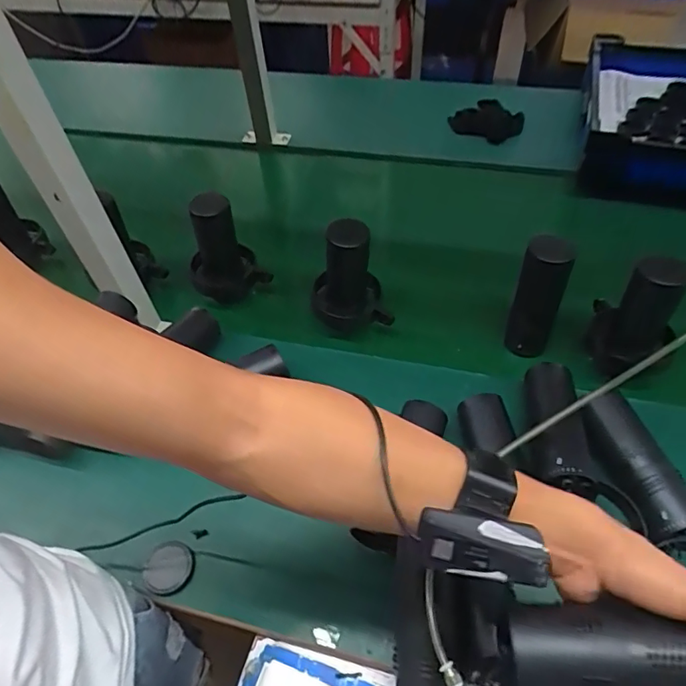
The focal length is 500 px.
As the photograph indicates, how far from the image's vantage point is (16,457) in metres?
0.588

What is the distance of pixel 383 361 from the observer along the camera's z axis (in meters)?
0.695

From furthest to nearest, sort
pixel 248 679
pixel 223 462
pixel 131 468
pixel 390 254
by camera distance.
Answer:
pixel 390 254
pixel 131 468
pixel 248 679
pixel 223 462

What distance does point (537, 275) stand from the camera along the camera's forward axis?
592 mm

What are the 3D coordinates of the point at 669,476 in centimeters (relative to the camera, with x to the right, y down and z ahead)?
(33.5, 13.7, 51.2)

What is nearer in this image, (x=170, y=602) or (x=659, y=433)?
(x=170, y=602)

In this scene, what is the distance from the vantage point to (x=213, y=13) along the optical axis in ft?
5.421

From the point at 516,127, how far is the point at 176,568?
1.022 m

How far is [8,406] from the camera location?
0.736 feet

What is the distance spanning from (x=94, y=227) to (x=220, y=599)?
0.430 m

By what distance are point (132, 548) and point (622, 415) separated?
1.863 ft

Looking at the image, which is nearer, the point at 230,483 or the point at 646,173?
the point at 230,483

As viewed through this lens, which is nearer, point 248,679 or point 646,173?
point 248,679

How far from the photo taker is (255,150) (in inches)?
42.82

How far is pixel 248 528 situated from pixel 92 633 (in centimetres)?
18.7

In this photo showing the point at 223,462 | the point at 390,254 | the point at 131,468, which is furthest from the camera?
the point at 390,254

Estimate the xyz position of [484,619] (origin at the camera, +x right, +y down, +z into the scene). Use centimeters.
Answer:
(12.2, 23.8, 42.8)

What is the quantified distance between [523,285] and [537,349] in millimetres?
99

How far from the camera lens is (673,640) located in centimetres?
29.4

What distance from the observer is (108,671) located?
38.8 centimetres

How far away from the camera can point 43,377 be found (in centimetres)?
22.6

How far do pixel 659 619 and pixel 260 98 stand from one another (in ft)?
3.295

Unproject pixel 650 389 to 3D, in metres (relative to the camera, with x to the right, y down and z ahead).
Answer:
(0.392, 0.060, 0.636)
